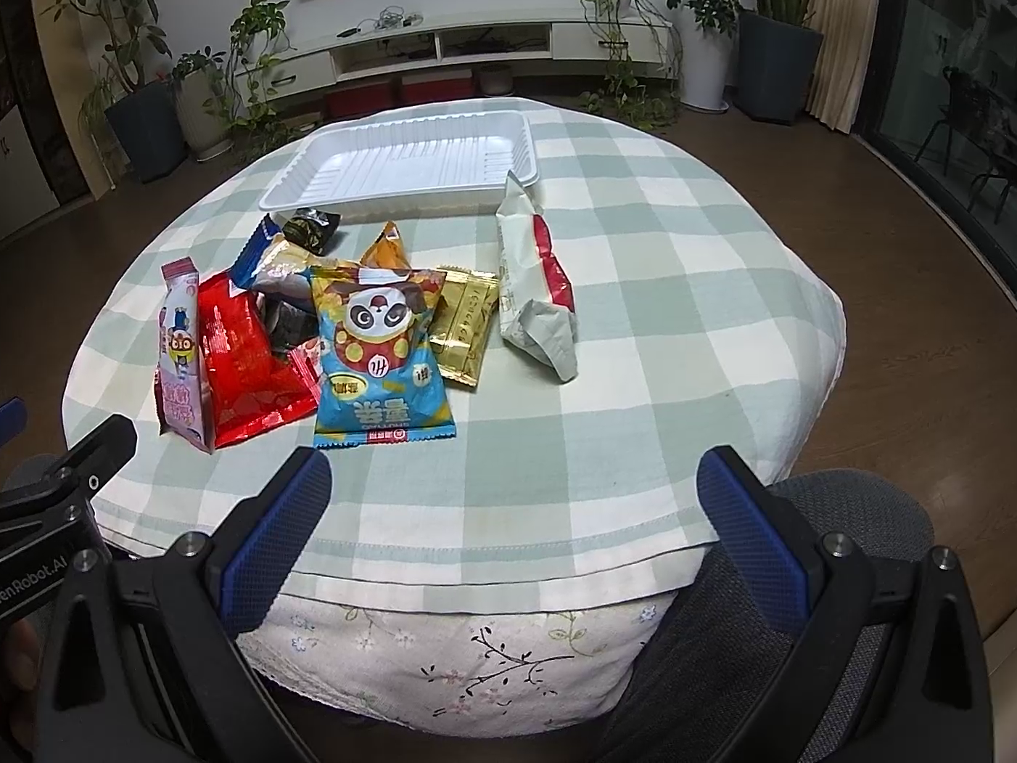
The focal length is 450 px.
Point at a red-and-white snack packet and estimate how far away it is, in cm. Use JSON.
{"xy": [537, 308], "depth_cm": 24.4}
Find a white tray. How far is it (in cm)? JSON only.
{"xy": [429, 158], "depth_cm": 47.1}
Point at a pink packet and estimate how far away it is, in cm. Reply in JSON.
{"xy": [183, 407], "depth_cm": 21.7}
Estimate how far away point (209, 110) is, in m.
1.587
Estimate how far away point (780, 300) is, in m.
0.285
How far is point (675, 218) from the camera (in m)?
0.357
